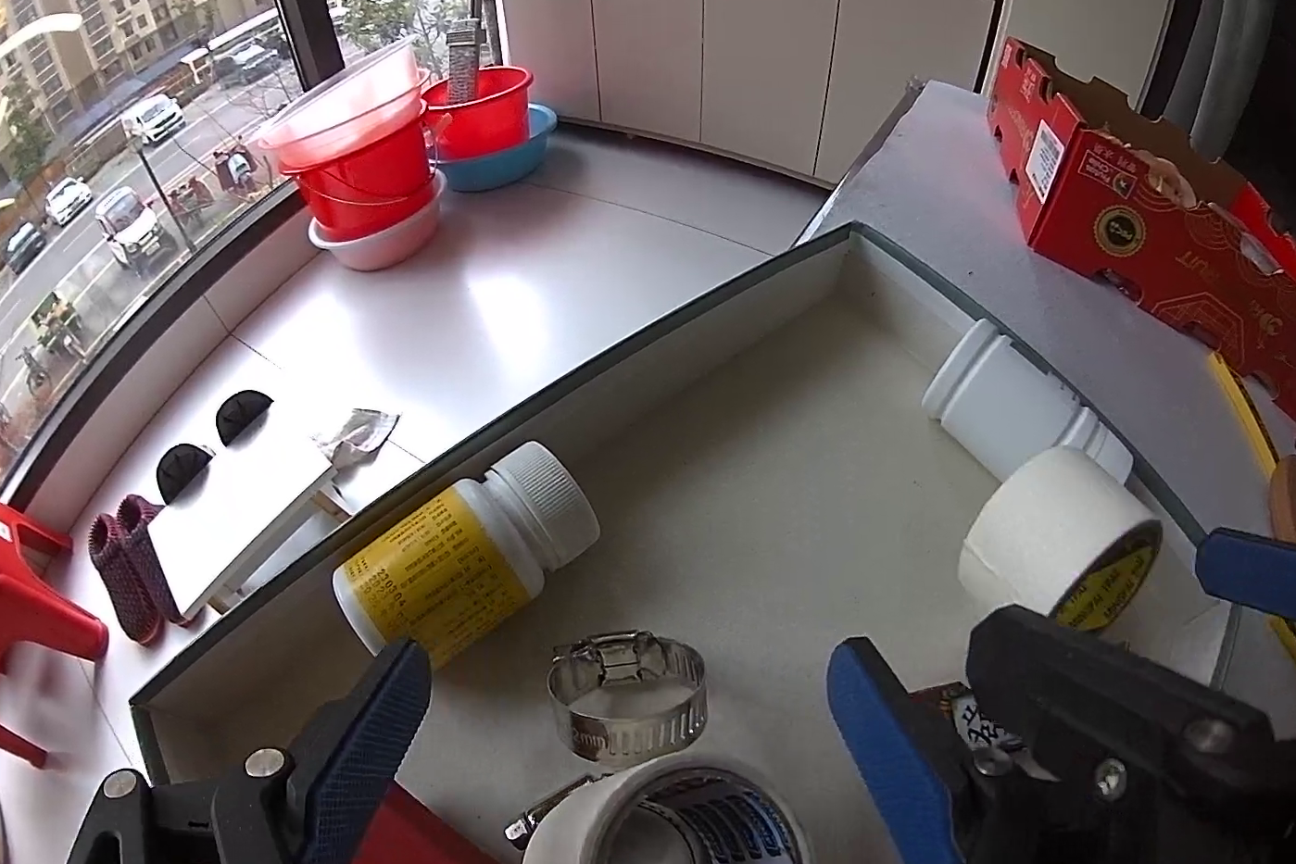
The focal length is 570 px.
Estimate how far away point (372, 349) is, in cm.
97.2
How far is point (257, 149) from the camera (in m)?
0.939
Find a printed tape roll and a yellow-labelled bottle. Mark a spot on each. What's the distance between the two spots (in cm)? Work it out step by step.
Printed tape roll: at (696, 823), depth ~ 11.3 cm
Yellow-labelled bottle: at (480, 547), depth ~ 12.4 cm
Gap across the image ~ 7.9 cm
Depth gap = 12.4 - 11.3 = 1.1 cm
Distance = sqrt(gap across the image**2 + depth gap**2) = sqrt(7.9**2 + 1.1**2) = 8.0 cm
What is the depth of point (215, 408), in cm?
93.5
